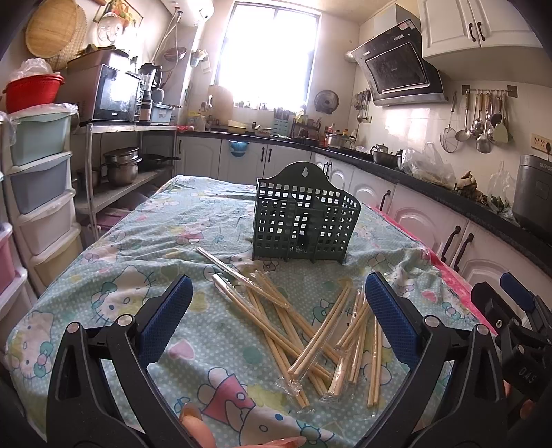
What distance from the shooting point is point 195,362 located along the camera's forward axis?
153 millimetres

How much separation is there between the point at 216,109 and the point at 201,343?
241.1 cm

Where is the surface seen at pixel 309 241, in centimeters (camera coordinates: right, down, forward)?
(5.9, 3.8, 36.6)

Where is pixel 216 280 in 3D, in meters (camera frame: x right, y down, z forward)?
(-0.078, 0.080, 0.267)

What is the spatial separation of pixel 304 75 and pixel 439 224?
2.414m

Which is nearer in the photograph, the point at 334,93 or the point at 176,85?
the point at 176,85

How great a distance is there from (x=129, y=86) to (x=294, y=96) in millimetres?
1948

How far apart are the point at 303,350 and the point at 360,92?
2592mm

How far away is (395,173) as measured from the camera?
2.472 feet

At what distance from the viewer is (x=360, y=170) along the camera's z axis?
108.2 cm

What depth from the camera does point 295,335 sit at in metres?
0.214

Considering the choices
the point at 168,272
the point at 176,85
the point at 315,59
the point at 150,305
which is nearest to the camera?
the point at 150,305

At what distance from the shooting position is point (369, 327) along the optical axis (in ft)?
0.769

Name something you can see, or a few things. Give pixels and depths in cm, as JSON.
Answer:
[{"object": "table", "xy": [144, 242], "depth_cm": 32.9}, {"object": "dark green lattice utensil holder", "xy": [303, 220], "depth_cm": 36.1}]

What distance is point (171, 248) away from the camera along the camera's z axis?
1.090 ft

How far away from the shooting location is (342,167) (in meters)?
1.305

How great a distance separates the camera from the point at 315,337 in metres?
0.204

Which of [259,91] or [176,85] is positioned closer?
[176,85]
